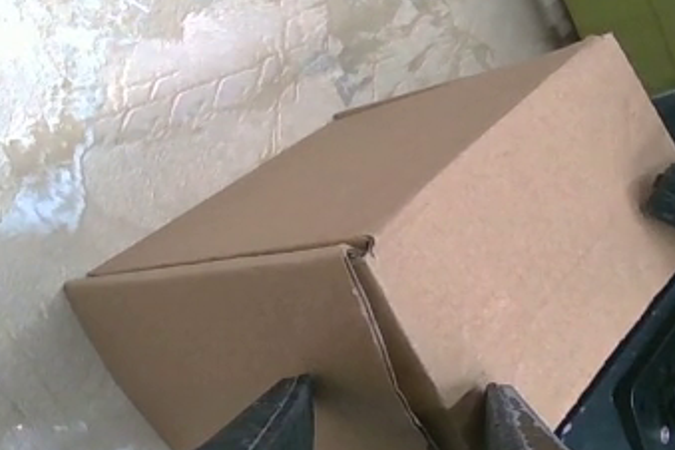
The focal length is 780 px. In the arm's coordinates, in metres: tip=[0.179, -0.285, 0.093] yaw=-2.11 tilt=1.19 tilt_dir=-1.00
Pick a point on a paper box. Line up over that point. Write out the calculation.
Paper box: at (387, 265)
Going straight down, the gripper lands at: (395, 399)
Offset right in the image ≈ -0.015 m
Offset up in the image ≈ 0.023 m
Image right, in the arm's axes = (cos(yaw), sin(yaw)) = (cos(-2.11), sin(-2.11)) = (-0.513, -0.858)
Image up, in the arm's axes = (-sin(yaw), cos(yaw)) = (0.858, -0.513)
Move = offset right × image right + offset up × image up = -0.015 × (-0.513, -0.858) + 0.023 × (0.858, -0.513) = (0.027, 0.001) m
Target = tip + move = (0.179, -0.285) + (0.027, 0.001) = (0.206, -0.284) m
Distance to move = √(0.027² + 0.001²) = 0.027 m
Lined up before moving (within 0.02 m)? 0.027 ≥ 0.02, so no
